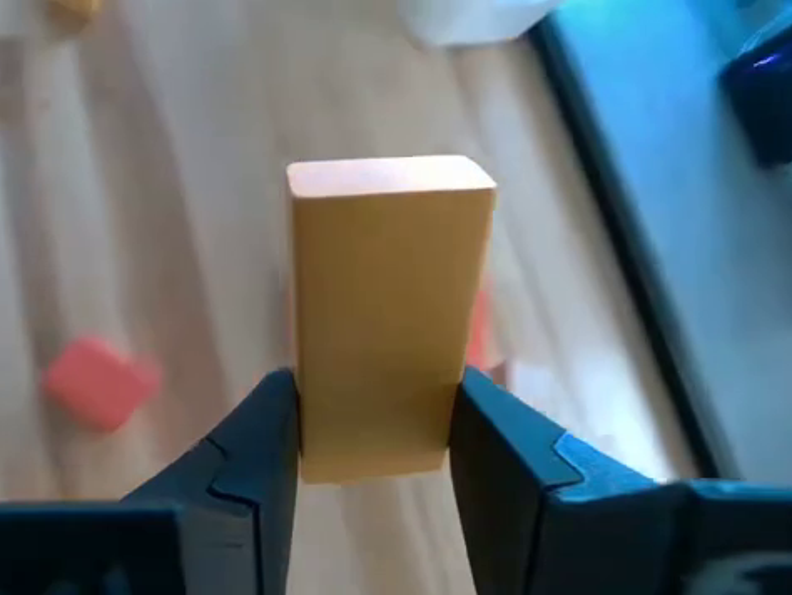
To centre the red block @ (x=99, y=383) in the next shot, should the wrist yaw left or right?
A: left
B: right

A

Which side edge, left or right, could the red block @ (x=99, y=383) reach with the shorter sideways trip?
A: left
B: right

A

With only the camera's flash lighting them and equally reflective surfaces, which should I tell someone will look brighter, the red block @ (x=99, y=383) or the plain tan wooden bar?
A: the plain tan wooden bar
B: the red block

A

